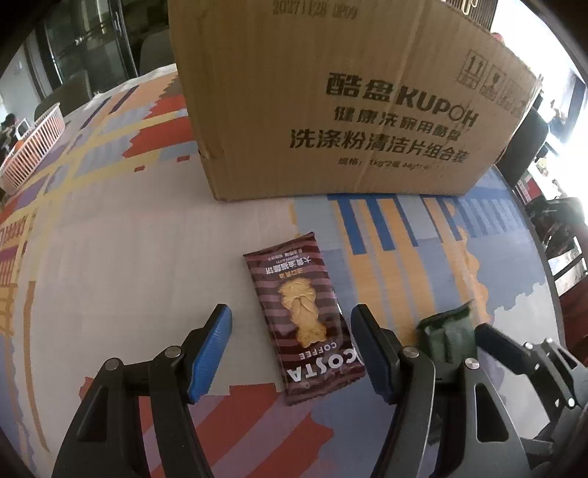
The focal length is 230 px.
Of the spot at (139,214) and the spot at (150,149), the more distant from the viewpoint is the spot at (150,149).
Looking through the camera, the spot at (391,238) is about 6.0 inches away.
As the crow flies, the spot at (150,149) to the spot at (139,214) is 3.6 inches.
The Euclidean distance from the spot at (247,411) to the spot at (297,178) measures 5.7 inches.
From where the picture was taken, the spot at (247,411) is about 3.9 inches away.
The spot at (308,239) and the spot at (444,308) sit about 4.3 inches from each other.
